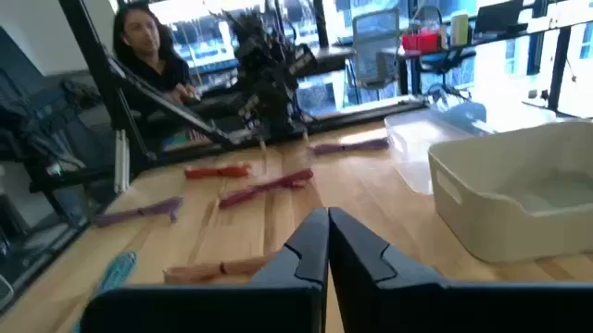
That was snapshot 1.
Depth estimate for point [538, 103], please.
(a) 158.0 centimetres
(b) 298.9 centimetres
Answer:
b
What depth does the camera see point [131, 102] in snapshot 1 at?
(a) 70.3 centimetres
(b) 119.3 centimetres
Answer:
a
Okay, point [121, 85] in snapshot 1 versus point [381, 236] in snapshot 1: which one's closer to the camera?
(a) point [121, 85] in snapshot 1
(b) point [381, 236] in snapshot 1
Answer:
b
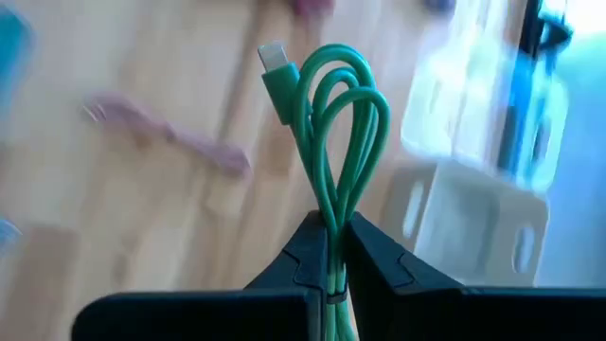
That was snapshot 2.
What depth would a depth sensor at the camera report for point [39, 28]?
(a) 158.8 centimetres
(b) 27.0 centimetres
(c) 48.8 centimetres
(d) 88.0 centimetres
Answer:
b
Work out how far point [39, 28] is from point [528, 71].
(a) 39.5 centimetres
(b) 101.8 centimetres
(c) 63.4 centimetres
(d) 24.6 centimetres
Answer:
c
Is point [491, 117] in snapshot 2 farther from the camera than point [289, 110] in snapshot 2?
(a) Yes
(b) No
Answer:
a
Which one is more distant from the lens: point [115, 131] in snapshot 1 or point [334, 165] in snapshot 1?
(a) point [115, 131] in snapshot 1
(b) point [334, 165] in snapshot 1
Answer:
a
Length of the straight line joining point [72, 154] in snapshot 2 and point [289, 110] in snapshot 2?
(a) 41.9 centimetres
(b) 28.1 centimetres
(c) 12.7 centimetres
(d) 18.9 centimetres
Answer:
b
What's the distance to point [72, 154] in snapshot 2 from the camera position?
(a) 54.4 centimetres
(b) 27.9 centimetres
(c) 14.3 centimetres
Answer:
b
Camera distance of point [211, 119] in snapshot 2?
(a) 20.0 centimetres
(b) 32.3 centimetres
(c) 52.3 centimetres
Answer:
b
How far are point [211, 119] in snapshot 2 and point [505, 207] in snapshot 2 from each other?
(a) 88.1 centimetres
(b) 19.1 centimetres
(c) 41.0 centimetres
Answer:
c
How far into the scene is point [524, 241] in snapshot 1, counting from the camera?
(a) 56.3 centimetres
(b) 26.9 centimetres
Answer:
b
